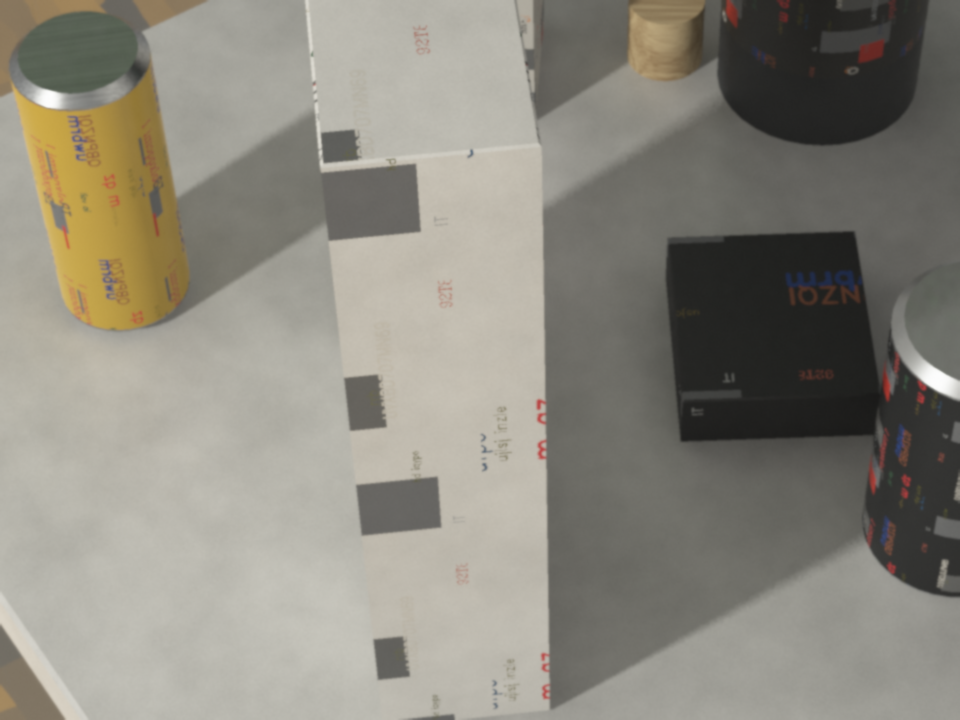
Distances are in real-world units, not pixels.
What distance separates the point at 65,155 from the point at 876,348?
330mm

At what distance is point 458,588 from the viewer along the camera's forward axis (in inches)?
32.86

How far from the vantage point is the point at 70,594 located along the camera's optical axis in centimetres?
93.8

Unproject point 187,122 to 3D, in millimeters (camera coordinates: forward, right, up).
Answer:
(1098, -129, 104)

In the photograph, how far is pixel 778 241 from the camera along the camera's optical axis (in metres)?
1.007

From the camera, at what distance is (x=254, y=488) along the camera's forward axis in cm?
96.8

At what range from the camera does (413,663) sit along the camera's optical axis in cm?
86.6

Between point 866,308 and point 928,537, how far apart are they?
121 mm

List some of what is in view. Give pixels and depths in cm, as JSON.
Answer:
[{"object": "can", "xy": [101, 168], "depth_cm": 94.4}]

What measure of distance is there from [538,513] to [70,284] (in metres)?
0.281

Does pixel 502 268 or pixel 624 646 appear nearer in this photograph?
pixel 502 268

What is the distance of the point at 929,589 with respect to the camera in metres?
0.920

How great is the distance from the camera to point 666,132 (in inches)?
42.73

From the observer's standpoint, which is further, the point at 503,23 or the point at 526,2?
the point at 526,2

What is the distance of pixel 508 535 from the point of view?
2.672 ft

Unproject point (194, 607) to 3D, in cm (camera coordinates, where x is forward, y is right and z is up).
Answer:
(93.3, -10.7, -9.2)

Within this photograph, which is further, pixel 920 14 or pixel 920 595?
pixel 920 14

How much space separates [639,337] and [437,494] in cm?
23.7
